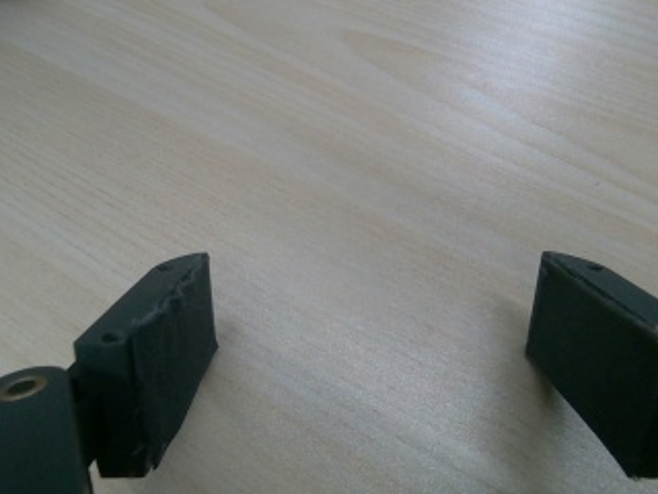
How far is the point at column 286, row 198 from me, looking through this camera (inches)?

5.0 in.

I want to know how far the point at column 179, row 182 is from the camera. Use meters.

The camera is 0.131 m from the point at column 179, row 182.

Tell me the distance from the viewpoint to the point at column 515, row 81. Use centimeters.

Estimated at 15.1 cm.

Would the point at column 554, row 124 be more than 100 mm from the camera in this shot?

yep

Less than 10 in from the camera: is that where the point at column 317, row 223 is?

yep

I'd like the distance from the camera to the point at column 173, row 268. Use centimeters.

8.2 cm.

